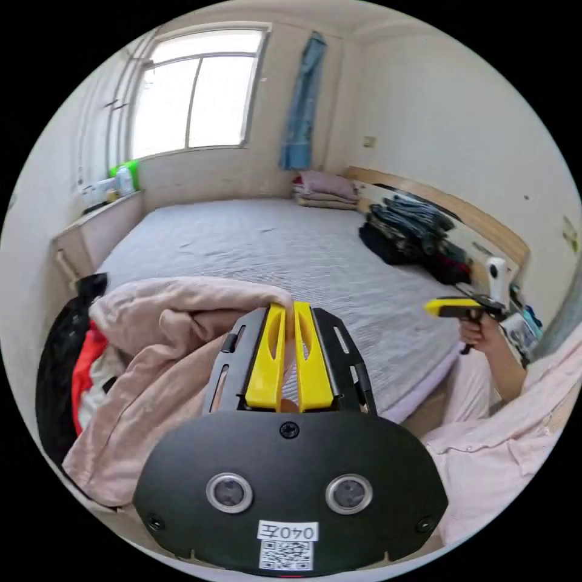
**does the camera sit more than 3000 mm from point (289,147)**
no

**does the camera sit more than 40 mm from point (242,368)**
yes

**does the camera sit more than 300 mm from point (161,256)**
yes

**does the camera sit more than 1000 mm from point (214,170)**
yes

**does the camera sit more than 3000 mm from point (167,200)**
no

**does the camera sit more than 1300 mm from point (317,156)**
yes

